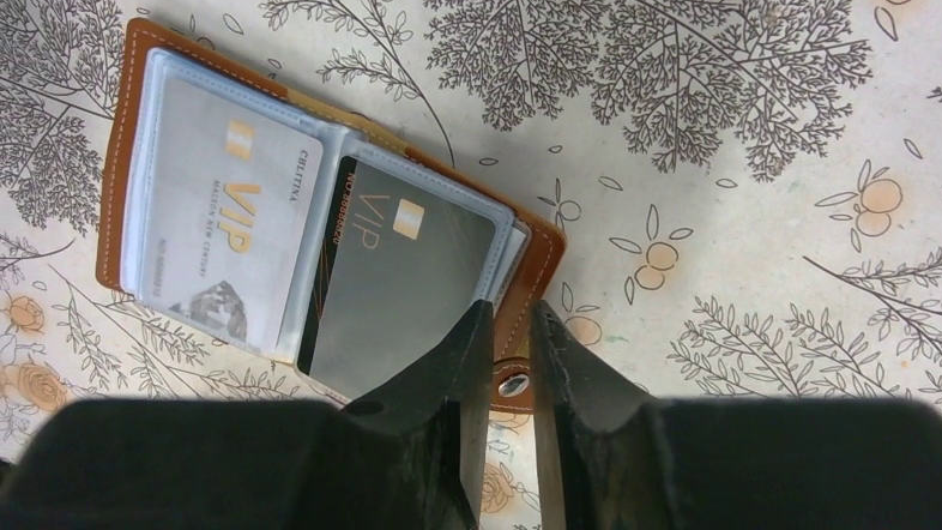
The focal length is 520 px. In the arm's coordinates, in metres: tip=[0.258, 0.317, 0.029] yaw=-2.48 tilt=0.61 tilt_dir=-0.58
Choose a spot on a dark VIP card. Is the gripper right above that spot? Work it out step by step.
Dark VIP card: at (394, 284)
Where the gripper would land: (521, 291)
Gap right in the image ≈ -0.040 m
Gap up in the image ≈ 0.002 m
Image right, in the arm's axes = (cos(yaw), sin(yaw)) = (cos(-2.48), sin(-2.48)) = (-0.789, -0.614)
Image up, in the arm's axes = (-sin(yaw), cos(yaw)) = (0.614, -0.789)
Move = gap right × image right + gap up × image up = -0.040 × (-0.789, -0.614) + 0.002 × (0.614, -0.789) = (0.033, 0.023) m
Target = tip + move = (0.258, 0.317) + (0.033, 0.023) = (0.291, 0.340) m
Length of the move = √(0.033² + 0.023²) = 0.040 m
Lined up (within 0.02 m)? 0.040 ≥ 0.02, so no
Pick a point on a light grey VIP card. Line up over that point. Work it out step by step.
Light grey VIP card: at (228, 236)
Where the gripper would land: (521, 291)
Gap right in the image ≈ -0.102 m
Gap up in the image ≈ 0.014 m
Image right, in the arm's axes = (cos(yaw), sin(yaw)) = (cos(-2.48), sin(-2.48)) = (-0.789, -0.614)
Image up, in the arm's axes = (-sin(yaw), cos(yaw)) = (0.614, -0.789)
Move = gap right × image right + gap up × image up = -0.102 × (-0.789, -0.614) + 0.014 × (0.614, -0.789) = (0.089, 0.052) m
Target = tip + move = (0.258, 0.317) + (0.089, 0.052) = (0.347, 0.369) m
Length of the move = √(0.089² + 0.052²) = 0.103 m
Lined up before moving (within 0.02 m)? 0.103 ≥ 0.02, so no
